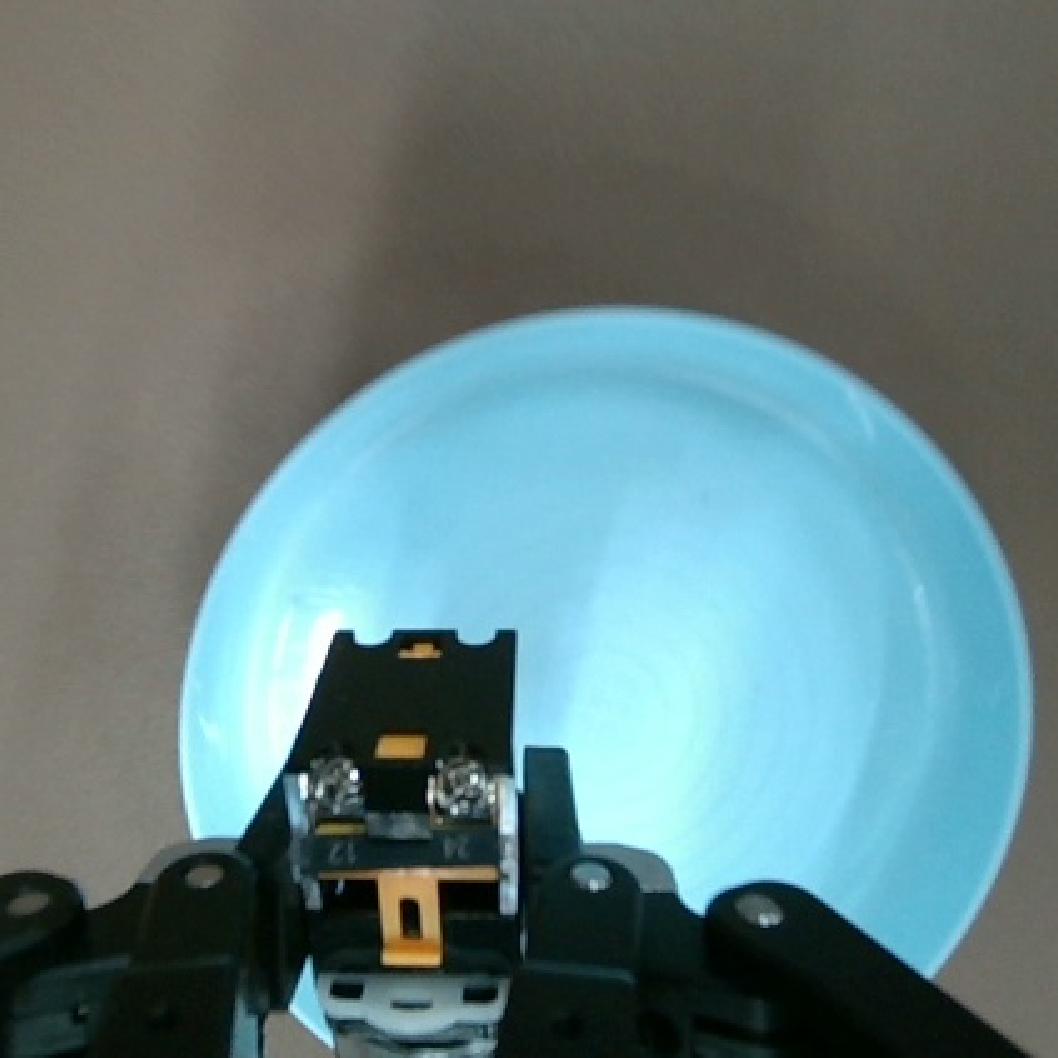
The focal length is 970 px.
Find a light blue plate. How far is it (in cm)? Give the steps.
Position in the image: (746, 581)
Edges: (237, 535), (1028, 684)
Apparent span = √((1028 - 237)² + (684 - 535)²) = 805 px
True span ≈ 17.5 cm
Distance = focal length · true span / apparent span = 970 · 17.5 / 805 = 21.1 cm
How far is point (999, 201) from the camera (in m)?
0.22
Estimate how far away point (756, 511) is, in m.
0.22
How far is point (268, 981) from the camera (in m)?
0.12
